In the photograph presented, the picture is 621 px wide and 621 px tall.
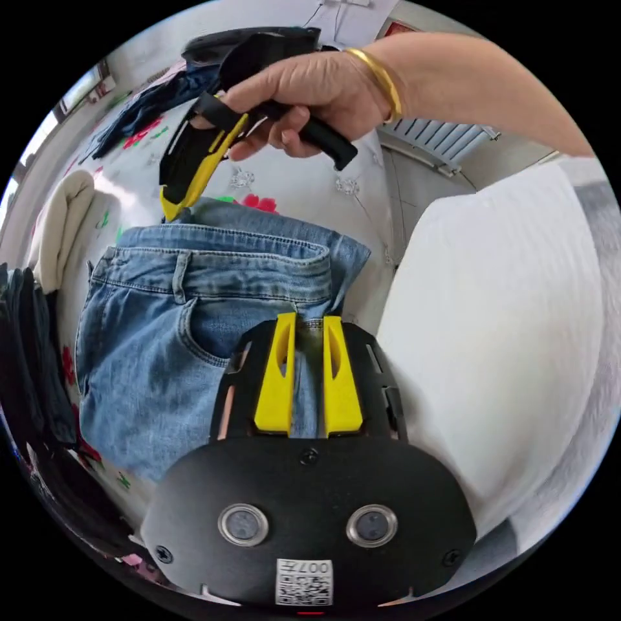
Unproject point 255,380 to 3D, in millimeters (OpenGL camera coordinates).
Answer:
(-25, -29, -76)

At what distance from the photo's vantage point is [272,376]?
78 millimetres

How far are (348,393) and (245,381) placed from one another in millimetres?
46

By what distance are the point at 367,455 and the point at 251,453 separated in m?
0.036

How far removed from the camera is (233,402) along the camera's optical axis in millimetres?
66

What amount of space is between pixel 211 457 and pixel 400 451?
6.1cm

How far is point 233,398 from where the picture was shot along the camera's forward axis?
68 mm

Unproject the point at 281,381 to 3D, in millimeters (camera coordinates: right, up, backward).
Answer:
(-14, -29, -76)

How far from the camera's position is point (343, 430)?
0.060 meters

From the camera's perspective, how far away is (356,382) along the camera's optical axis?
0.255 feet

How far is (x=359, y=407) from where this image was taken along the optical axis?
0.067 metres

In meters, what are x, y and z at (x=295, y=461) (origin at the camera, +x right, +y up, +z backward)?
(-0.005, -0.044, -0.045)

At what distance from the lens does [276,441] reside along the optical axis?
5.0 centimetres

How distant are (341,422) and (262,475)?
3.5 cm

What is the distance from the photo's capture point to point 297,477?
0.041m

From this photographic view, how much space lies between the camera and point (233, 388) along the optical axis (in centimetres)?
7.2

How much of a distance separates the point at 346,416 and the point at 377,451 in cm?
2.0
